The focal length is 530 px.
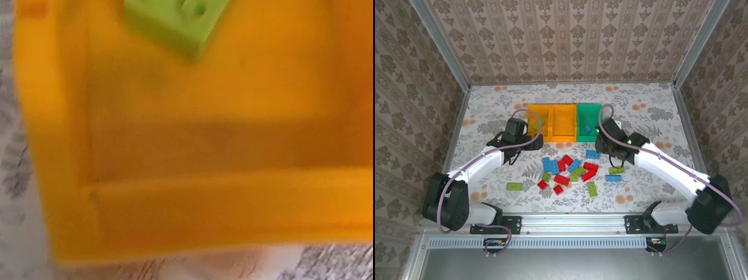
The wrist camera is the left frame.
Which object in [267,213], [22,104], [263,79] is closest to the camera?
[22,104]

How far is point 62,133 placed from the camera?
0.132 m

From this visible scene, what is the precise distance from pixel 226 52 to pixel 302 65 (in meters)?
0.031

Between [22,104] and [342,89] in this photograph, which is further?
[342,89]

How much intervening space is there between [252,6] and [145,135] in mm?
69

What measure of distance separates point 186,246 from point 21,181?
0.227 feet

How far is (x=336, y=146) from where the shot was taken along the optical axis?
0.660ft

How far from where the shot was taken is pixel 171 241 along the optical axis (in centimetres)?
15.3

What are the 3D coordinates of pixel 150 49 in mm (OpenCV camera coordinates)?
(-13, -34, 206)

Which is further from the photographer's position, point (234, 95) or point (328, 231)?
point (234, 95)

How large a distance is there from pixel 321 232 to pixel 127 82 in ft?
0.294

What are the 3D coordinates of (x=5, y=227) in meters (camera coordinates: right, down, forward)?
(-0.063, 0.030, 0.183)

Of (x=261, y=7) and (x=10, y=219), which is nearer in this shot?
(x=10, y=219)

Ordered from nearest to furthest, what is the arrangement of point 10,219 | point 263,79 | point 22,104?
1. point 22,104
2. point 10,219
3. point 263,79

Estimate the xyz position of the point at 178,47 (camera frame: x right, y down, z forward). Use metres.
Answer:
(-0.003, -0.034, 0.201)

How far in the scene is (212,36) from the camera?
0.209m

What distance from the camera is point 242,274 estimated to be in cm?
18.8

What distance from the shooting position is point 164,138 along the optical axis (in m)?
0.196

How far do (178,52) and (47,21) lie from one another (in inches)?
3.19

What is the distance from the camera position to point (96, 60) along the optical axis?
20.2 centimetres

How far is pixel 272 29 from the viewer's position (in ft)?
0.701

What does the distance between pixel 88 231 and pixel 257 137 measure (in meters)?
0.079

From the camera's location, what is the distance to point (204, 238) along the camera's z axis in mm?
155
